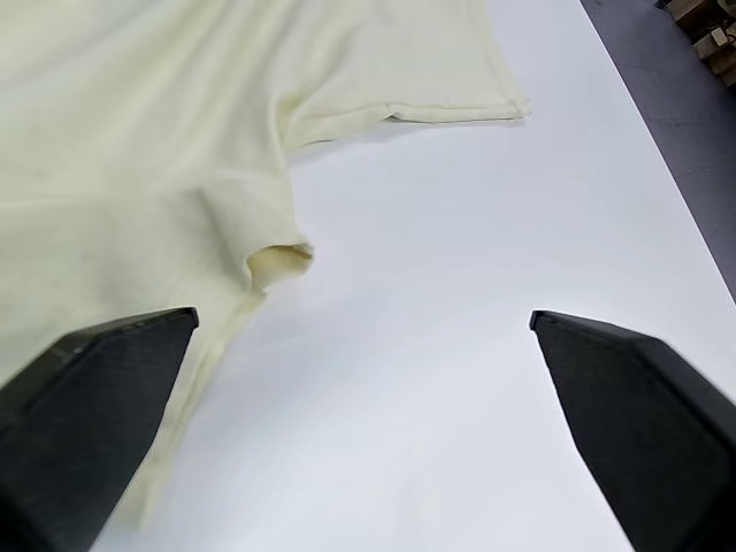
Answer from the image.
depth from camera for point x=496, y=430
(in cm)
around 20.1 cm
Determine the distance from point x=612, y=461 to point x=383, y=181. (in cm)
around 19.4 cm
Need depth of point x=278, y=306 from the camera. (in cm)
around 17.3 cm
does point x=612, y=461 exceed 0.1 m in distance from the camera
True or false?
false
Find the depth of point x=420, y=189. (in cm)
around 23.5 cm
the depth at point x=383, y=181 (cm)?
around 22.6 cm
